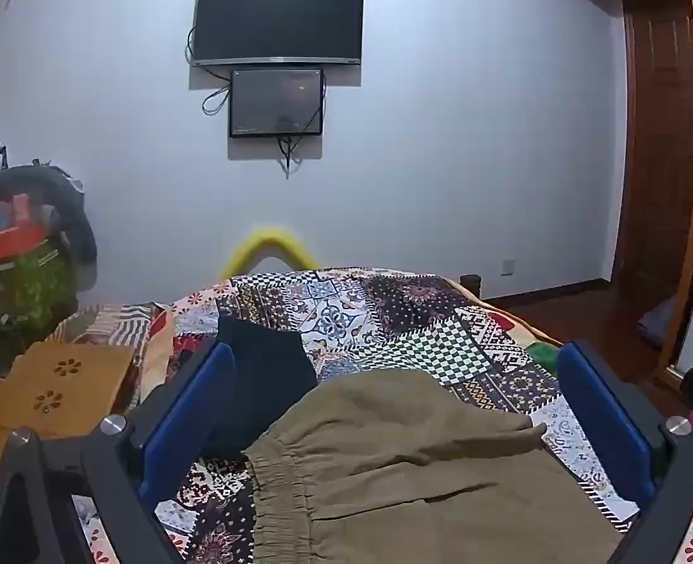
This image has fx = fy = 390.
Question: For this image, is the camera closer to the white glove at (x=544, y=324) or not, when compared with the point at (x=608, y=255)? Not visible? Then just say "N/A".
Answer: N/A

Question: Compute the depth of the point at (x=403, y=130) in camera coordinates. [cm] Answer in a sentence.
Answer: The point at (x=403, y=130) is at a depth of 168 cm.

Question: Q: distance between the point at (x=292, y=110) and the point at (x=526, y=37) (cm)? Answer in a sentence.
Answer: The estimated distance from the point at (x=526, y=37) to the point at (x=292, y=110) is 133 cm.

